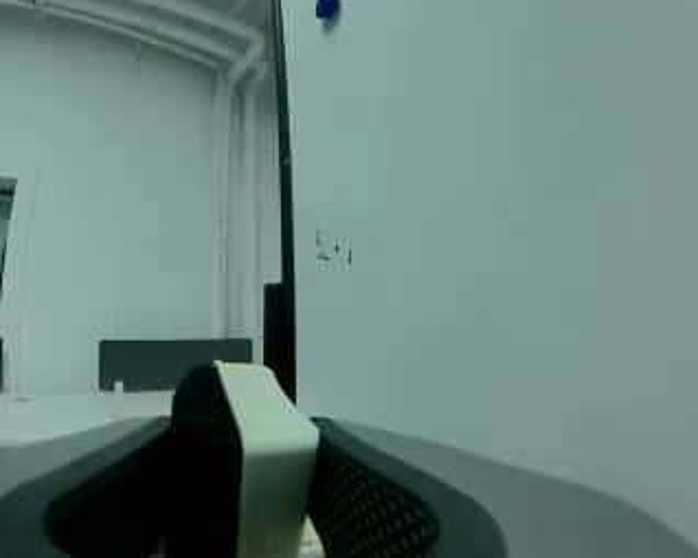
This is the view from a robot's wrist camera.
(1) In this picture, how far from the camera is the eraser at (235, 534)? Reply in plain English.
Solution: The eraser at (235, 534) sits 0.070 m from the camera.
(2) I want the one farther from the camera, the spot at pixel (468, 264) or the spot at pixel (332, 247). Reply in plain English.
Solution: Of the spot at pixel (468, 264) and the spot at pixel (332, 247), the one farther from the camera is the spot at pixel (332, 247).
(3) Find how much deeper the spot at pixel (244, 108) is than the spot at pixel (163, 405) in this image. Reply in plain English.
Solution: Along the optical axis, the spot at pixel (244, 108) is offset behind the spot at pixel (163, 405) by 0.802 m.
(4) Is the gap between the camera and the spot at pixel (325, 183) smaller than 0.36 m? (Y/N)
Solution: Y.
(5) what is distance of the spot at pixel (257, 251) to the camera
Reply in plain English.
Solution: The range from the camera to the spot at pixel (257, 251) is 1.907 m.
